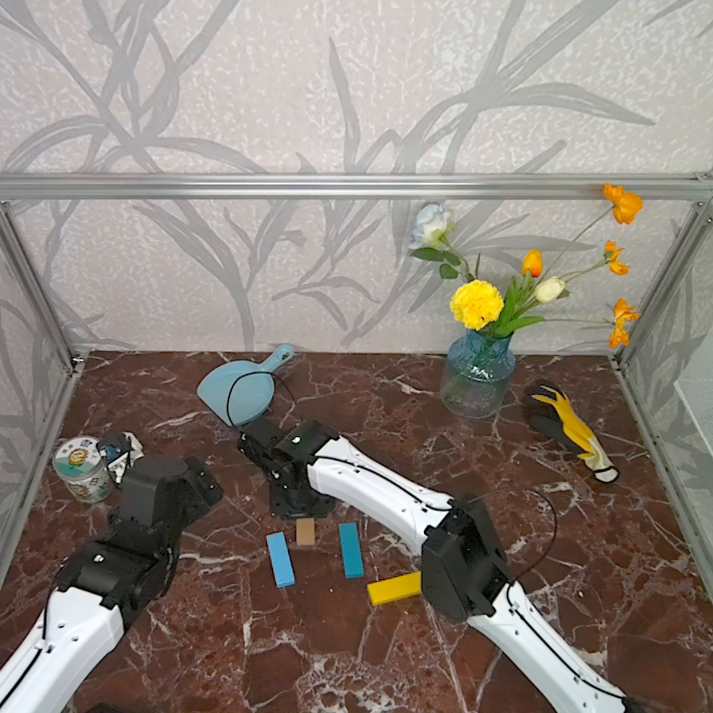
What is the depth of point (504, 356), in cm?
104.9
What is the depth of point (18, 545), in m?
0.966
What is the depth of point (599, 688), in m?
0.660
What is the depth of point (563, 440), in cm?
106.9
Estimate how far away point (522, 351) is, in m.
1.271
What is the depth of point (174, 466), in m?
0.624
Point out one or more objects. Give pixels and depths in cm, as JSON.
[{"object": "yellow and orange artificial flowers", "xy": [479, 302], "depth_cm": 89.0}]
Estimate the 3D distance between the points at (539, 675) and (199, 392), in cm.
77.4
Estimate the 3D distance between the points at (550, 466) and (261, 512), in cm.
52.8
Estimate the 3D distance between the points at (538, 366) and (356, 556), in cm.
58.6
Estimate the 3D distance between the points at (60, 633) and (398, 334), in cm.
90.4
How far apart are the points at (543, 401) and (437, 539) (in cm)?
58.8
